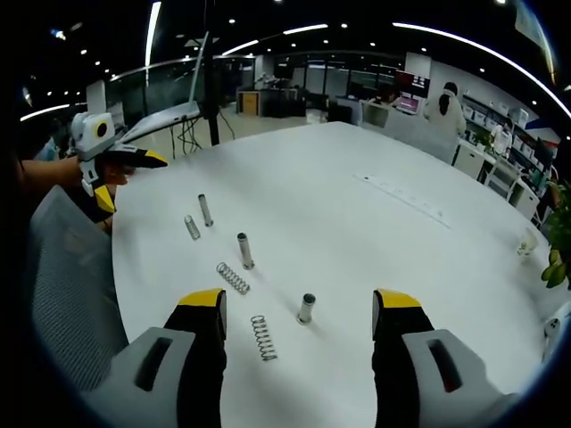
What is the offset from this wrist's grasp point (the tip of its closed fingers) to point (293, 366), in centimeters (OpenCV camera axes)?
(-0.3, 9.8, 1.9)

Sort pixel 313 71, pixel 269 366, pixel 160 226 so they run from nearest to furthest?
1. pixel 269 366
2. pixel 160 226
3. pixel 313 71

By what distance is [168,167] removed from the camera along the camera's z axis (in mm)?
497

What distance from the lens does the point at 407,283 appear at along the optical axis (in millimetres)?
226

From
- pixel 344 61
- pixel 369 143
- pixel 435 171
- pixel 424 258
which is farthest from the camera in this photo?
pixel 344 61

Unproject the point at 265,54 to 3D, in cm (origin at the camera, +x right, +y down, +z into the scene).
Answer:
(-83.8, -474.9, 426.5)

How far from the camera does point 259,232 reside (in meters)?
0.301

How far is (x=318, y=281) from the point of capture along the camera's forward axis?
0.768 ft

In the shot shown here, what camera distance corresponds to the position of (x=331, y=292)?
22.1cm

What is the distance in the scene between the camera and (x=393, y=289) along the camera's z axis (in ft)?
0.720

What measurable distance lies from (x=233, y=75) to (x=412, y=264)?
6229 millimetres

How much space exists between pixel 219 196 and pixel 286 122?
4.799 metres

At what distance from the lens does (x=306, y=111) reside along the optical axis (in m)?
4.866

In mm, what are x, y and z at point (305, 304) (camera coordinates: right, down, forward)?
(12, 87, 159)

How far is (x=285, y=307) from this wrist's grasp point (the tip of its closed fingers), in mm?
94

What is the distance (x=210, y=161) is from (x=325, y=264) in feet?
1.488

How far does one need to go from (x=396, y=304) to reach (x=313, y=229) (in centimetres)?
23.8

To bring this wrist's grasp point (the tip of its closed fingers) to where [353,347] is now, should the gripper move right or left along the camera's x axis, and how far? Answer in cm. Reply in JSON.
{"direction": "right", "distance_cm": 6.3}

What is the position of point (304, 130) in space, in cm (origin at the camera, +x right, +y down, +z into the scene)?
(5.5, -37.8, 83.6)

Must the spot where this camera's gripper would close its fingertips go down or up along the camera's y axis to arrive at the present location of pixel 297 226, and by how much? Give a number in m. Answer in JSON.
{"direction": "up", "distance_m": 0.035}

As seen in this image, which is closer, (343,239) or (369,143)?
(343,239)

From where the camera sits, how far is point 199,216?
32.4cm

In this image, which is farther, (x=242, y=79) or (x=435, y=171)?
(x=242, y=79)

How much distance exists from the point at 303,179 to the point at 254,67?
5991 millimetres

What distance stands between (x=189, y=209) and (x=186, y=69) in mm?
6115

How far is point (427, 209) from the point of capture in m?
0.382

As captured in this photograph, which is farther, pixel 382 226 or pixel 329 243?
pixel 382 226
